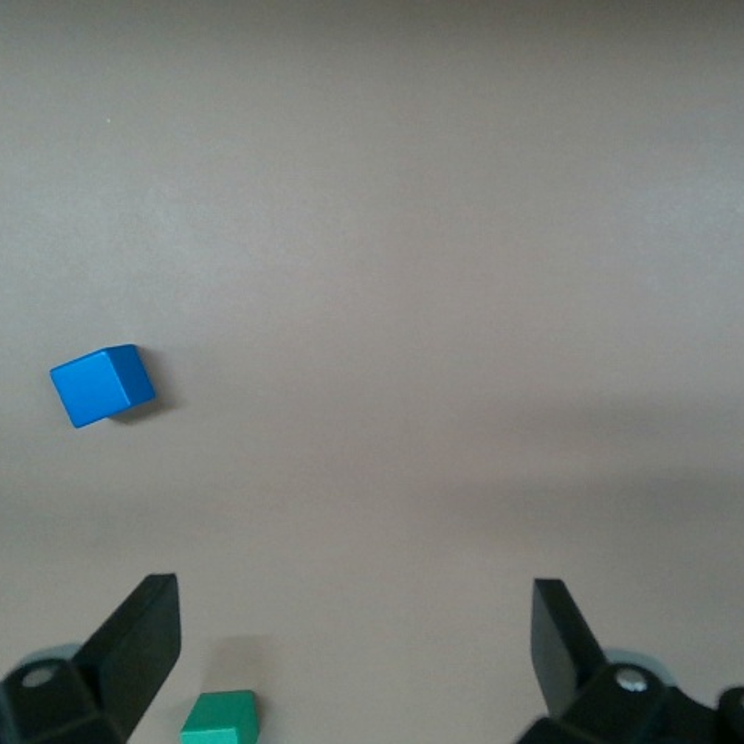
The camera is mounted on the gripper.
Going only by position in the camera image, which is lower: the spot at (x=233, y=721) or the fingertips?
The spot at (x=233, y=721).
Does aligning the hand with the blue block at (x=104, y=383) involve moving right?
No.
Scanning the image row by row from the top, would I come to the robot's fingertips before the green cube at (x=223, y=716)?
Yes.
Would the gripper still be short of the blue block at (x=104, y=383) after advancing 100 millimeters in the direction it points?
Yes.
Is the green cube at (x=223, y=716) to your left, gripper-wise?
Yes.
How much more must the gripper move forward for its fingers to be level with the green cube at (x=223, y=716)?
31.9 centimeters.
